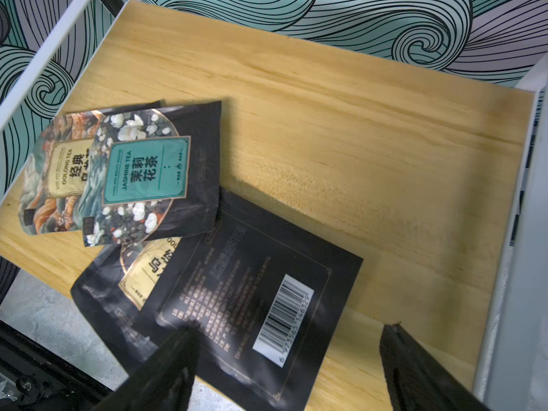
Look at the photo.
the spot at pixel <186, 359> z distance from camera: 3.8 inches
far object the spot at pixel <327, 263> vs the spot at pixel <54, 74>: The spot at pixel <54, 74>
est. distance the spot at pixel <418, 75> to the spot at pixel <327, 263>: 4.6 inches
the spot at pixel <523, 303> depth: 3.3 inches
